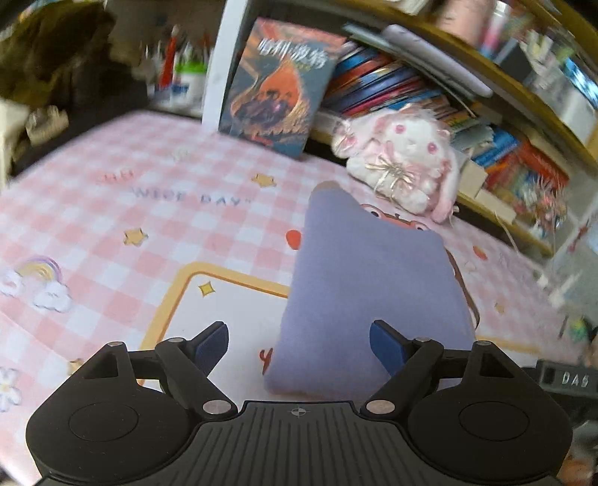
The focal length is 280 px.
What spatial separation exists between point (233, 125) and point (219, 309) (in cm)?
37.2

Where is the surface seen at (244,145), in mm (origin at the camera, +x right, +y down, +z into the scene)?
(-97, -196, 453)

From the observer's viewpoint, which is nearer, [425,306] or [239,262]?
[425,306]

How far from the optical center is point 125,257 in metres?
0.223

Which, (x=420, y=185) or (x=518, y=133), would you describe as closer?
(x=420, y=185)

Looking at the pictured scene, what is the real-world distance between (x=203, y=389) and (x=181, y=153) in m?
0.404

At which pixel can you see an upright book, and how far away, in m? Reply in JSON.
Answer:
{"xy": [276, 86], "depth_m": 0.408}

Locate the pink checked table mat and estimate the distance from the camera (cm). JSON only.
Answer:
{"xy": [112, 209], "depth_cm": 25.8}

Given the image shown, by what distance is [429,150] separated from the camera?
39.1 centimetres

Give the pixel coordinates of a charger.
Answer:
[557, 299]

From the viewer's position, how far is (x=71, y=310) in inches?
6.60

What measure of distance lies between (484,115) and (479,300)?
453 mm

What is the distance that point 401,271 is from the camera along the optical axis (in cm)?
24.3

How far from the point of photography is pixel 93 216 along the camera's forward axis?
9.53 inches

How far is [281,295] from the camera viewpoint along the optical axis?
0.250 meters

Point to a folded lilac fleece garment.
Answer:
(370, 292)

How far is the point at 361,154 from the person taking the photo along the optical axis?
44.5 centimetres

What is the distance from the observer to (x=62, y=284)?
17.9cm

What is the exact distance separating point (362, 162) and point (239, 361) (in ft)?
1.241

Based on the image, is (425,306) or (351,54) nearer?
(425,306)

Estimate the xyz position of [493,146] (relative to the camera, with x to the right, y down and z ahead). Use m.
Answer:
(0.448, -0.258, 0.493)
